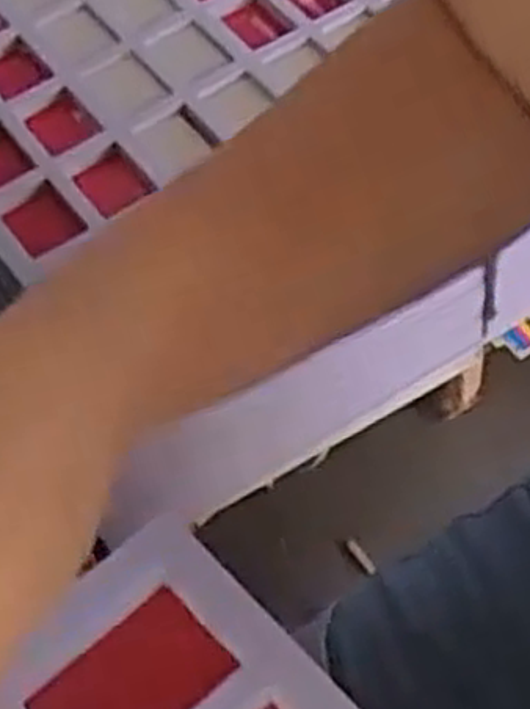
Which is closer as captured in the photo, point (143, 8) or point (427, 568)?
point (427, 568)

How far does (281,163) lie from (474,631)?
0.738 feet

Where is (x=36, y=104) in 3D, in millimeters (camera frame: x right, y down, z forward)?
(-154, -169, 764)

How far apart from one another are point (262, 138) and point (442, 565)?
0.744ft

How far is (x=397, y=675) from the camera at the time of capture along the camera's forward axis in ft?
1.529

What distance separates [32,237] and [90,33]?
0.179 metres

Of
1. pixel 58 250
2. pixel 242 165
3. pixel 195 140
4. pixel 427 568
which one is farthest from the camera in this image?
pixel 195 140

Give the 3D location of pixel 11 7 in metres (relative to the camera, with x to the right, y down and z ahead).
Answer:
(-0.183, -0.251, 0.813)

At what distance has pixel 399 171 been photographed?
0.337 meters

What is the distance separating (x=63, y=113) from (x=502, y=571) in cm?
45.2

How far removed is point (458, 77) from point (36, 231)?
39.8 centimetres

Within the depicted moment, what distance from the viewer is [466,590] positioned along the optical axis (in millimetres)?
475

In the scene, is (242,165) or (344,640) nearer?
(242,165)

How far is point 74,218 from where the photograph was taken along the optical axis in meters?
0.709

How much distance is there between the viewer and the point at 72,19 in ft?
2.612

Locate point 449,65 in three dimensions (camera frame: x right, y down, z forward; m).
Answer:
(0.059, -0.092, 0.357)

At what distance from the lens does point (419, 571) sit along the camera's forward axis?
0.491 meters

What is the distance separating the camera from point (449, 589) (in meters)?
0.479

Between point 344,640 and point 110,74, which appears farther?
point 110,74

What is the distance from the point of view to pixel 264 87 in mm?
769

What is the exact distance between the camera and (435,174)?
33.5 cm

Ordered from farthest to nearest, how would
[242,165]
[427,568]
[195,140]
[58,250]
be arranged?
[195,140], [58,250], [427,568], [242,165]

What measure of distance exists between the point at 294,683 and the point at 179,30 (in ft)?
1.839
